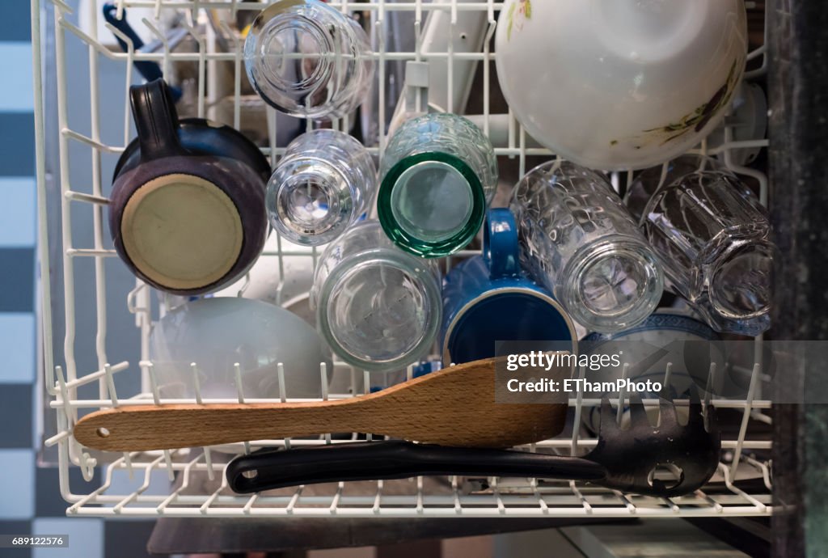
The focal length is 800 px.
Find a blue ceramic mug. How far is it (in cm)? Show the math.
Position in the image: (498, 301)
Opposite edges: (490, 209), (493, 355)
Span in the image = √((493 − 490)² + (355 − 209)²) = 146 px
Real span ≈ 8.9 cm
Depth = focal length × real span ÷ span in the image = 800 × 8.9 ÷ 146 = 48.8 cm
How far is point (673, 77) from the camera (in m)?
0.464
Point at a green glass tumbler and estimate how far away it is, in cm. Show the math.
Position in the image: (436, 184)
Opposite edges: (419, 254), (454, 115)
Span in the image = √((454 − 419)² + (254 − 115)²) = 143 px
Real span ≈ 8.3 cm
Depth = focal length × real span ÷ span in the image = 800 × 8.3 ÷ 143 = 46.4 cm
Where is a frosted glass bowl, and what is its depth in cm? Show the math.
Position in the image: (236, 344)
Opposite edges: (149, 345), (329, 355)
Span in the image = √((329 − 149)² + (355 − 345)²) = 180 px
Real span ≈ 11.8 cm
Depth = focal length × real span ÷ span in the image = 800 × 11.8 ÷ 180 = 52.4 cm
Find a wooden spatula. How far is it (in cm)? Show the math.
Position in the image: (376, 412)
Opposite edges: (73, 433), (562, 404)
Span in the image = √((562 − 73)² + (433 − 404)²) = 490 px
Real span ≈ 30.1 cm
Depth = focal length × real span ÷ span in the image = 800 × 30.1 ÷ 490 = 49.1 cm
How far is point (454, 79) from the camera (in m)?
0.591
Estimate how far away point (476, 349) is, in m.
0.492
